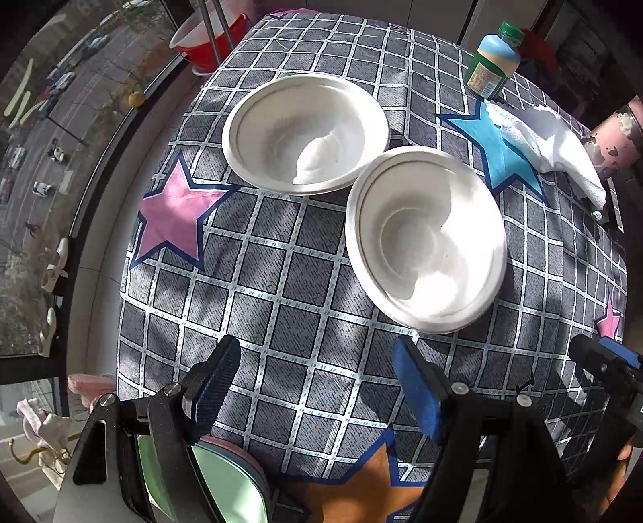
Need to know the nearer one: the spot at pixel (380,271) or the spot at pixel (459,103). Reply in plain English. I'd say the spot at pixel (380,271).
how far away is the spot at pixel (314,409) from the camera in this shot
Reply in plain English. The camera is 17.3 centimetres from the spot at pixel (314,409).
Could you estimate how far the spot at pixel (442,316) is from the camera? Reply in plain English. Approximately 14.7 centimetres.
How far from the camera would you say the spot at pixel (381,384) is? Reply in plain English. Looks like 17.2 centimetres.
